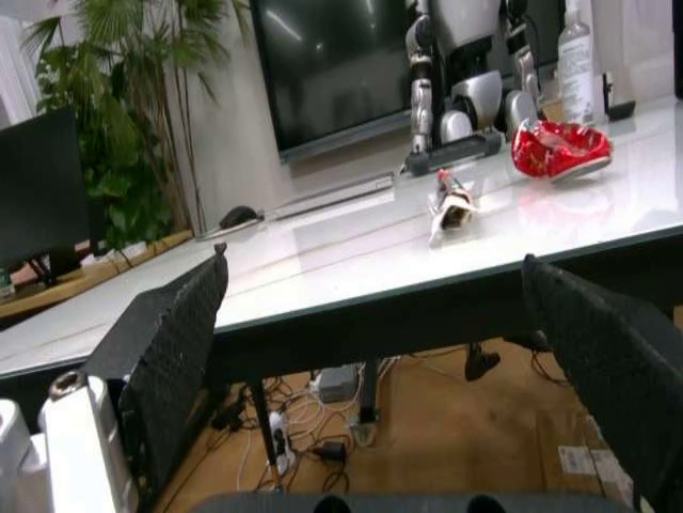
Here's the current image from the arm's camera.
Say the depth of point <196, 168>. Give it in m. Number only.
2.86
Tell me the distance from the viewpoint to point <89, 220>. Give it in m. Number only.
1.19
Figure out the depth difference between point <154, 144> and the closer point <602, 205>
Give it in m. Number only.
2.29
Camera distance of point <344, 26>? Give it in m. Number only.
2.34
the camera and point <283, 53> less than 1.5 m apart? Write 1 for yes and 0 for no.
0
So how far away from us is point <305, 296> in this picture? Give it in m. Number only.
0.30
